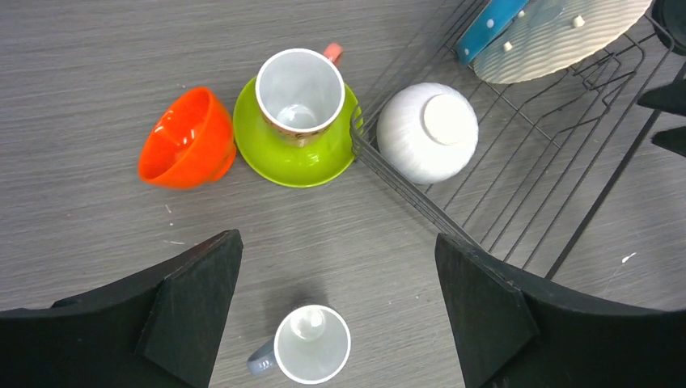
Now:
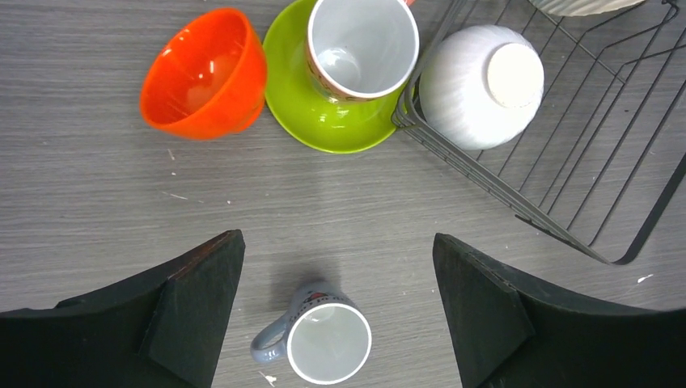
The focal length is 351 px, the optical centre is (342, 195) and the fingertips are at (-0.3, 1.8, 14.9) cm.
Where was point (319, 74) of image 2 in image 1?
[270, 122]
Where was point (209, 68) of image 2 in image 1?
[190, 135]
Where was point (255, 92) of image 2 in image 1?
[223, 144]
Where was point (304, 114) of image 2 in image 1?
[273, 159]
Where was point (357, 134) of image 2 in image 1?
[321, 168]
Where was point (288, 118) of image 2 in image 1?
[260, 164]
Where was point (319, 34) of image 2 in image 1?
[273, 95]
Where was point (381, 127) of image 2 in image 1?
[340, 159]
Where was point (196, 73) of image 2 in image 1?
[181, 141]
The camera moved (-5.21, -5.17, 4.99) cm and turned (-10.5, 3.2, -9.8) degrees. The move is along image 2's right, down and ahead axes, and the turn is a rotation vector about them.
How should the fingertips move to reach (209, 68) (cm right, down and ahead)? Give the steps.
Same point in image 1: (190, 135)
Lens distortion: small
Without the rotation = (190, 135) rotated by (10.5, -3.2, 9.8) degrees = (176, 34)
Shift in y = 34 - 68 = -34 px
Pixels from centre = 34 - 195 = -161 px
Depth = (focal length * move down - pixels from centre * move ahead) / shift = (351 * (-5.17) - (-161) * 4.99) / (-34) = (-1814.67 - (-803.39)) / (-34) = -1011.28 / (-34) = 29.7 cm
Right of the camera: about -11.4 cm
Down from the camera: about -10.8 cm
From the fingertips = (right, down, depth) - fingertips = (-11.4, -10.8, 29.7) - (-0.3, 1.8, 14.9) = (-11.1, -12.6, 14.8) cm
Between the fingers? no
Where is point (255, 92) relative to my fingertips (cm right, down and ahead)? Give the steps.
Same point in image 1: (223, 144)
Lens distortion: small
Without the rotation = (223, 144) rotated by (10.5, -3.2, 9.8) degrees = (211, 51)
Shift in x = 211 - 255 = -44 px
Pixels from centre = 211 - 342 = -131 px
Depth = (focal length * move right - pixels from centre * move ahead) / shift = (351 * (-5.21) - (-131) * 4.99) / (-44) = (-1828.71 - (-653.69)) / (-44) = -1175.02 / (-44) = 26.7 cm
Right of the camera = (x - centre x) * depth / focal length = (255 - 342) * 26.7 / 351 = -6.6 cm
Down from the camera = (y - centre y) * depth / focal length = (92 - 195) * 26.7 / 351 = -7.8 cm
From the fingertips = (right, down, depth) - fingertips = (-6.6, -7.8, 26.7) - (-0.3, 1.8, 14.9) = (-6.3, -9.6, 11.8) cm
Between the fingers? no
